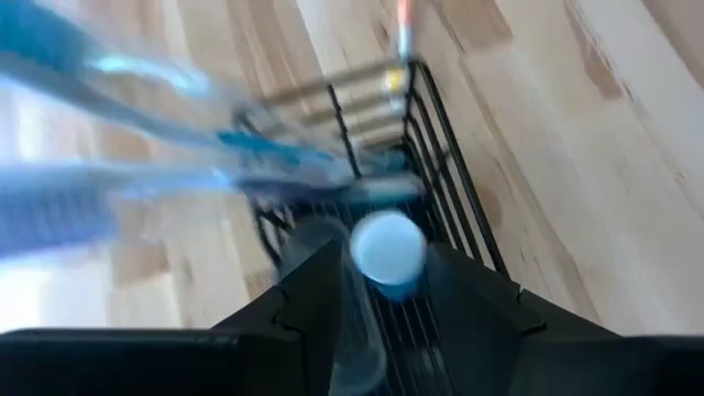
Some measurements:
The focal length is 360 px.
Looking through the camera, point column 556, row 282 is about 7.9 in away.
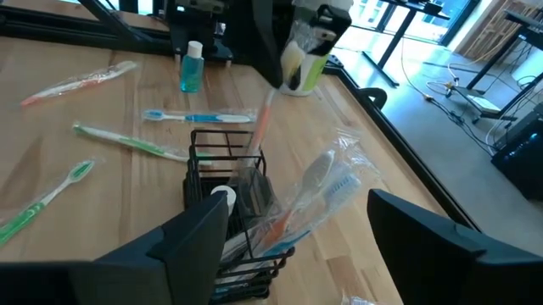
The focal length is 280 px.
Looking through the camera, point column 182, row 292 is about 2.6 in away.
